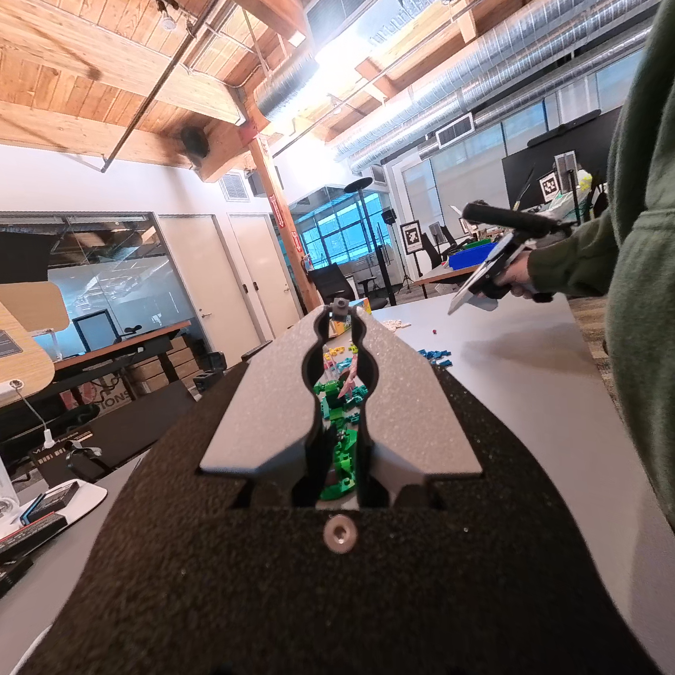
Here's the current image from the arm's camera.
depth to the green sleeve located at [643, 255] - 0.142m
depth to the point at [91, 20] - 2.351m
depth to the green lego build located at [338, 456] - 0.253m
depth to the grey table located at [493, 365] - 0.365m
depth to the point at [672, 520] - 0.140m
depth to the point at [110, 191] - 3.483m
